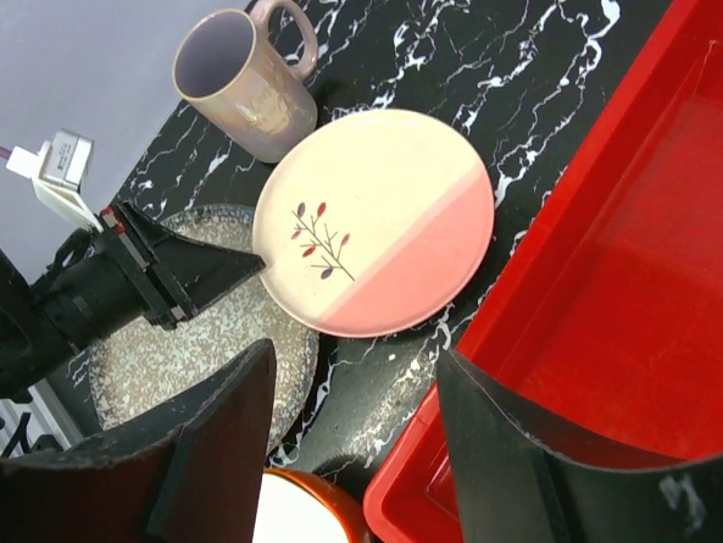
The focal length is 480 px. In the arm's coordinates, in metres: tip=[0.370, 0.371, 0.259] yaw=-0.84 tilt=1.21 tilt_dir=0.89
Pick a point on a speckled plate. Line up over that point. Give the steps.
Speckled plate: at (140, 366)
Going straight down, the gripper lands at: (477, 411)
Error right in the picture ≈ -0.335 m
Error up in the picture ≈ 0.057 m
Picture right, in the arm's axes = (cos(yaw), sin(yaw)) = (cos(-0.84), sin(-0.84)) = (0.667, -0.745)
Picture up, in the arm's axes = (-sin(yaw), cos(yaw)) = (0.745, 0.667)
Move = error right * picture right + error up * picture up = -0.335 * (0.667, -0.745) + 0.057 * (0.745, 0.667) = (-0.181, 0.288) m
Target = tip + move = (0.370, 0.371) + (-0.181, 0.288) = (0.189, 0.659) m
Distance to move = sqrt((-0.181)^2 + 0.288^2) = 0.340 m
Lined up already (within 0.02 m)? 0.340 >= 0.02, so no
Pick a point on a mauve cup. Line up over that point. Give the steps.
Mauve cup: at (262, 115)
Going straight down, the gripper lands at: (477, 411)
Error right in the picture ≈ -0.150 m
Error up in the picture ≈ 0.254 m
Picture right, in the arm's axes = (cos(yaw), sin(yaw)) = (cos(-0.84), sin(-0.84)) = (0.667, -0.745)
Picture up, in the arm's axes = (-sin(yaw), cos(yaw)) = (0.745, 0.667)
Move = error right * picture right + error up * picture up = -0.150 * (0.667, -0.745) + 0.254 * (0.745, 0.667) = (0.089, 0.281) m
Target = tip + move = (0.370, 0.371) + (0.089, 0.281) = (0.459, 0.652) m
Distance to move = sqrt(0.089^2 + 0.281^2) = 0.295 m
Lined up already (within 0.02 m)? 0.295 >= 0.02, so no
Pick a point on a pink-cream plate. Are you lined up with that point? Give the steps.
Pink-cream plate: at (373, 219)
Going straight down, the gripper lands at: (477, 411)
Error right in the picture ≈ -0.069 m
Error up in the picture ≈ 0.161 m
Picture right, in the arm's axes = (cos(yaw), sin(yaw)) = (cos(-0.84), sin(-0.84)) = (0.667, -0.745)
Picture up, in the arm's axes = (-sin(yaw), cos(yaw)) = (0.745, 0.667)
Move = error right * picture right + error up * picture up = -0.069 * (0.667, -0.745) + 0.161 * (0.745, 0.667) = (0.074, 0.159) m
Target = tip + move = (0.370, 0.371) + (0.074, 0.159) = (0.444, 0.530) m
Distance to move = sqrt(0.074^2 + 0.159^2) = 0.175 m
Lined up (within 0.02 m)? 0.175 >= 0.02, so no
